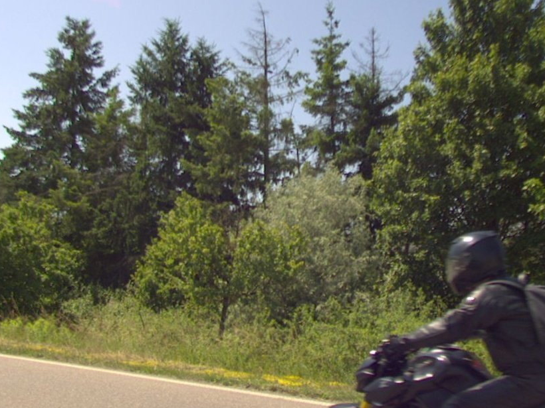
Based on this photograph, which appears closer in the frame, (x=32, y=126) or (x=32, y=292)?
(x=32, y=292)

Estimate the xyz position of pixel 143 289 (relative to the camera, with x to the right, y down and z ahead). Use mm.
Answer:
(-5227, 3358, 26282)

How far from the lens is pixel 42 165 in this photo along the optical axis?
33.8 metres

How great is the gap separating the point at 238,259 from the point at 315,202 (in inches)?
97.5

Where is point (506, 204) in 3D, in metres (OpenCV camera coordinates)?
(4.82, 0.03, 14.06)

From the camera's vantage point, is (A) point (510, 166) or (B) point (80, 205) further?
(B) point (80, 205)

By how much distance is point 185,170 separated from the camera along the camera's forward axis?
29317mm

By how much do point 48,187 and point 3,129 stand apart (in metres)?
3.80

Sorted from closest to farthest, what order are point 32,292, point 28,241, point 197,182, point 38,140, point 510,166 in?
point 510,166
point 32,292
point 28,241
point 197,182
point 38,140

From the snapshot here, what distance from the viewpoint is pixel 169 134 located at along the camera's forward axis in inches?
1055

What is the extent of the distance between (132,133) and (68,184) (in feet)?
30.8

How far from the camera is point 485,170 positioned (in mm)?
14033

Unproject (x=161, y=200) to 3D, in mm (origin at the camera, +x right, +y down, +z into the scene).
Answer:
(-4820, -153, 28418)

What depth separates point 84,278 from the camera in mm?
29084

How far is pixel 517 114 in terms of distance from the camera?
1468 centimetres

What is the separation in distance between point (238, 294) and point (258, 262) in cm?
79

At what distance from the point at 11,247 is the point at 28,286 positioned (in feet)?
4.32

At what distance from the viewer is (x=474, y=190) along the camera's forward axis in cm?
1384

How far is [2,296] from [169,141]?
9.71 metres

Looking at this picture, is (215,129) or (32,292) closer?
(32,292)

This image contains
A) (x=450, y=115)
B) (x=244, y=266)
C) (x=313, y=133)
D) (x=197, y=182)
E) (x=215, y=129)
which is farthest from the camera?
(x=197, y=182)

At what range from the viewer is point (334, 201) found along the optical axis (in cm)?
1687

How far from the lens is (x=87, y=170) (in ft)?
103
